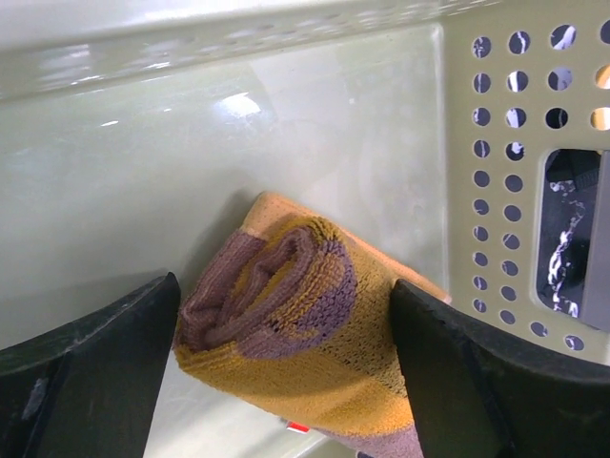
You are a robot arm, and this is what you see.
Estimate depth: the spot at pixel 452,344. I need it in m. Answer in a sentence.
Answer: The depth of the spot at pixel 452,344 is 0.089 m.
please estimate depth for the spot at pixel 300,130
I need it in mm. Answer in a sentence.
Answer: From the lens, the spot at pixel 300,130 is about 162 mm away.
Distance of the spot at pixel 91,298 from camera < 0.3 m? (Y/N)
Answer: Y
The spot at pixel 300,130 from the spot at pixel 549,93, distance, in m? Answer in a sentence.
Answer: Going straight from the spot at pixel 300,130 to the spot at pixel 549,93 covers 0.100 m.
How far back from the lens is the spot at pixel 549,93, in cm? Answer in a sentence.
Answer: The spot at pixel 549,93 lies at roughly 16.7 cm from the camera.
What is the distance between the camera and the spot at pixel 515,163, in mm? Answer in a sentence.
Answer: The depth of the spot at pixel 515,163 is 188 mm.
